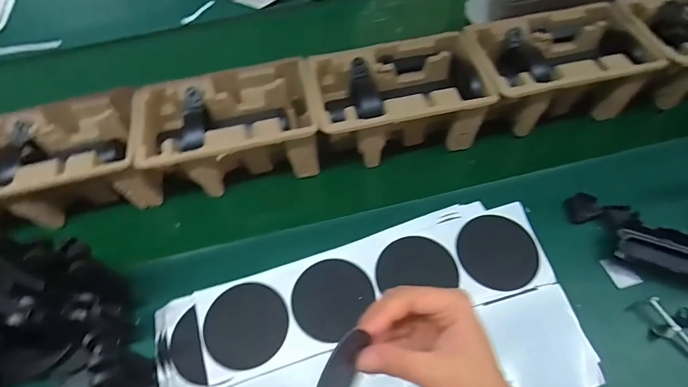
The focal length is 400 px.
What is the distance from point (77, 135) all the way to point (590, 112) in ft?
2.436

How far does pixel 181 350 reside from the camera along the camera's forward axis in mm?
438

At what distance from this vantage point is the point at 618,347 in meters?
0.479

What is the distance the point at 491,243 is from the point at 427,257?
0.078 meters

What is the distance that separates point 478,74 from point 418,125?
0.103 metres

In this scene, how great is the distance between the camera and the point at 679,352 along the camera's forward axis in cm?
42.3

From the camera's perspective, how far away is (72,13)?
35.10 inches

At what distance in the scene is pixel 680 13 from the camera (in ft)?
1.879

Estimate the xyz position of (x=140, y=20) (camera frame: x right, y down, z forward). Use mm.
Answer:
(-447, -381, 883)

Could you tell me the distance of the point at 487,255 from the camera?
1.549 feet

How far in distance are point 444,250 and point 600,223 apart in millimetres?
206

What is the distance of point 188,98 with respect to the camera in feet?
1.806

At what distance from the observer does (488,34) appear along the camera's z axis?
0.579m

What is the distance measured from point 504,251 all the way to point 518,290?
1.83 inches

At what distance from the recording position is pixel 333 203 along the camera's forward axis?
64.3 cm

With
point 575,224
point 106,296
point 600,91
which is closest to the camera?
point 106,296

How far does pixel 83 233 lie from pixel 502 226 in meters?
0.598

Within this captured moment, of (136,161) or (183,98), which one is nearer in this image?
(136,161)

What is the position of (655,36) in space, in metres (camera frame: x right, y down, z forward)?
(0.446, -0.225, 0.575)

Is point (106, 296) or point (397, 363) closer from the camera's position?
point (397, 363)

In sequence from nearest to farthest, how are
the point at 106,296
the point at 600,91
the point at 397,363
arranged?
1. the point at 397,363
2. the point at 106,296
3. the point at 600,91

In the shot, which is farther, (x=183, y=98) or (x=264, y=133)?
(x=183, y=98)

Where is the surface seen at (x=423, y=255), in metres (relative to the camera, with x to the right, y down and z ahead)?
(0.095, 0.073, 0.479)
